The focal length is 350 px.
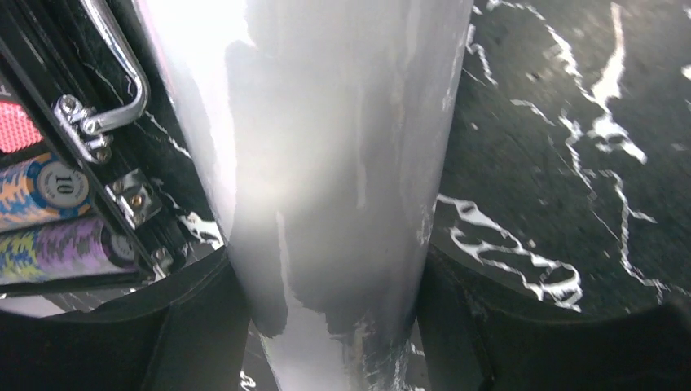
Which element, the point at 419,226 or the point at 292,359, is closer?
the point at 419,226

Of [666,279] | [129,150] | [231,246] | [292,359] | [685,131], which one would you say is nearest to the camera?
[231,246]

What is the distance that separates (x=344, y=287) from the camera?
0.082 m

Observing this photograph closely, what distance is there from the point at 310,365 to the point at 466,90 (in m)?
0.125

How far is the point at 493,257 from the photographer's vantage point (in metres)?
0.190

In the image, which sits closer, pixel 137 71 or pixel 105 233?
pixel 137 71

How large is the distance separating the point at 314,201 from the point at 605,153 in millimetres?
146

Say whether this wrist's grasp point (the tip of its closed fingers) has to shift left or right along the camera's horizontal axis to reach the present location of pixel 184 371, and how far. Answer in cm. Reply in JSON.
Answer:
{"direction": "left", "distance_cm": 3.2}

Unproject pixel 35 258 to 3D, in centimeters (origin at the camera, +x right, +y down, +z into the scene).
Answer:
(-20.1, 3.9, 23.1)

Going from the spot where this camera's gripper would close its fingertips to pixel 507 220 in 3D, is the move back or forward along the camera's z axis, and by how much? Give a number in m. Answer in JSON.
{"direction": "forward", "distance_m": 0.027}

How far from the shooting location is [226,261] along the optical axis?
10.8 centimetres

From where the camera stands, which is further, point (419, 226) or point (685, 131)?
point (685, 131)

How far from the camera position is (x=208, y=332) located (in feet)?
0.297

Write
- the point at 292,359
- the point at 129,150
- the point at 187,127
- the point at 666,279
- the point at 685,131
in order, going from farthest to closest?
1. the point at 129,150
2. the point at 666,279
3. the point at 685,131
4. the point at 292,359
5. the point at 187,127

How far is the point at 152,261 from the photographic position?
0.694ft

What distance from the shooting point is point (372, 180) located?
64mm

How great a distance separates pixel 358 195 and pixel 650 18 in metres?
0.136

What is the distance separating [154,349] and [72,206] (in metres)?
0.198

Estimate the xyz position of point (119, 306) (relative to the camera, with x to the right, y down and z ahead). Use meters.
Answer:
(-0.045, 0.022, 0.072)

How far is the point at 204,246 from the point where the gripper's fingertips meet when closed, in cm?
13.7

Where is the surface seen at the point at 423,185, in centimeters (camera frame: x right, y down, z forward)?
(1.7, -0.3, 7.3)

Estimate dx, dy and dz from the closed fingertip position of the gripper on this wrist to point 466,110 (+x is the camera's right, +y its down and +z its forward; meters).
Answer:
(0.058, -0.057, 0.006)

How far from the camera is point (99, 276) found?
0.234 metres

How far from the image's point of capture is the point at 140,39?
179mm

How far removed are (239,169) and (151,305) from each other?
3.6 centimetres

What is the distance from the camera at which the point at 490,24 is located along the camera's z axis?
0.137 meters

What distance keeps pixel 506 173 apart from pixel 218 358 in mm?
142
